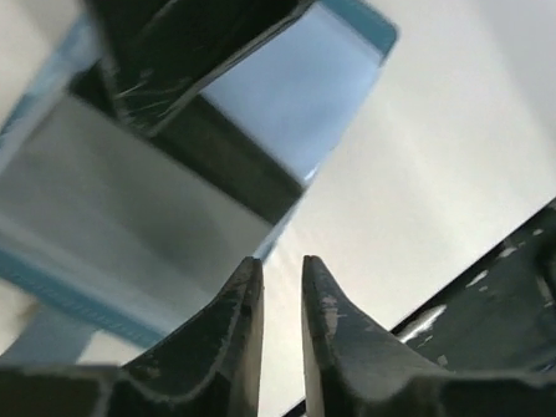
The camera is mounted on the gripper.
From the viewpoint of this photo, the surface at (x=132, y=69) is 15.6 centimetres away.
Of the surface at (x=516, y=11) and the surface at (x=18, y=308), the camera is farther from the surface at (x=516, y=11).
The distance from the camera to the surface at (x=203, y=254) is 19.7 centimetres.
